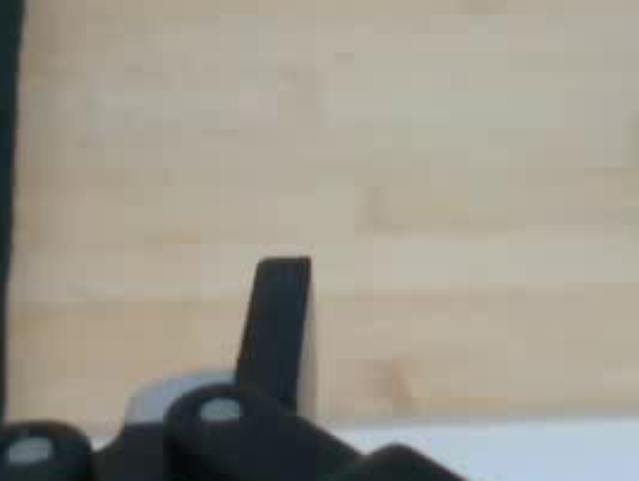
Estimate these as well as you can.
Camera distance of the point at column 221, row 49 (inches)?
About 22.9 inches.
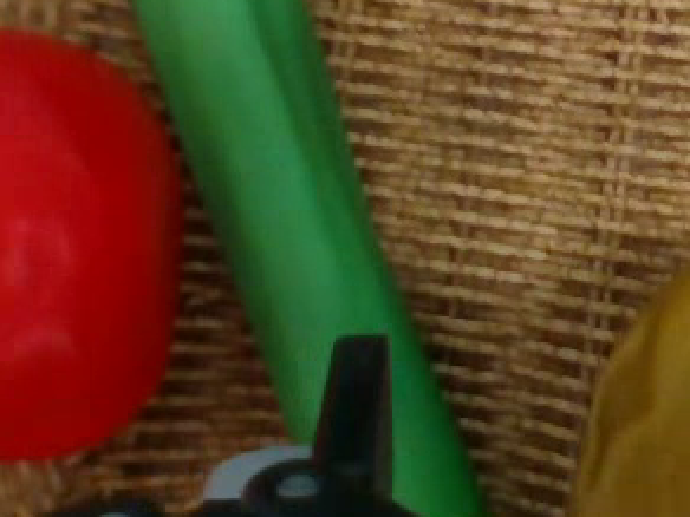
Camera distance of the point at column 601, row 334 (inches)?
About 10.9 inches.
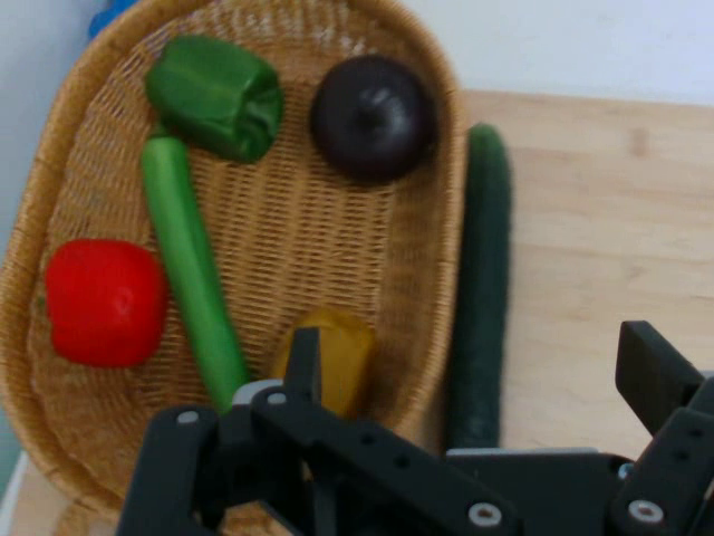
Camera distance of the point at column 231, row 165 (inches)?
About 19.2 inches.
